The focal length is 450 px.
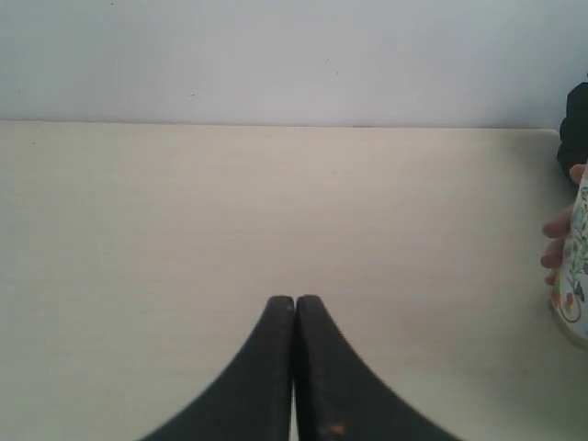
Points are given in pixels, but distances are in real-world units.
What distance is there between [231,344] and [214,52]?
431 mm

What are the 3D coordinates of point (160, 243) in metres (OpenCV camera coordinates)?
(-0.129, 0.039, 0.443)

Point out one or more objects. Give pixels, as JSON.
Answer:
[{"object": "black sleeve cuff", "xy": [576, 133]}]

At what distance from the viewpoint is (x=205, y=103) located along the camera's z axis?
674mm

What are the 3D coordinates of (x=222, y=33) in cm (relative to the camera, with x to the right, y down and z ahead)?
(-9.4, -22.9, 61.5)

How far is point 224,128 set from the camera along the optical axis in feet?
2.23

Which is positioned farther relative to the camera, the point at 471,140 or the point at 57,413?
the point at 471,140

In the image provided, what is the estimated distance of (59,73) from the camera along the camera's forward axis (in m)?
0.64

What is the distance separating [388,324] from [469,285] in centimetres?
9.5

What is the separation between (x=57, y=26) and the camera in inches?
23.84

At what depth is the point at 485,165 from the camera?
0.60 m

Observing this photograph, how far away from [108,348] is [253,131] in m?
0.41

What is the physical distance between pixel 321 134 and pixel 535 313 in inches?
15.14

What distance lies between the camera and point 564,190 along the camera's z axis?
55.6 centimetres

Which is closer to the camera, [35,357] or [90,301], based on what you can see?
[35,357]

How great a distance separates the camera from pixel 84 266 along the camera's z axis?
0.41 meters

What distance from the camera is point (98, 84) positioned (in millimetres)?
654
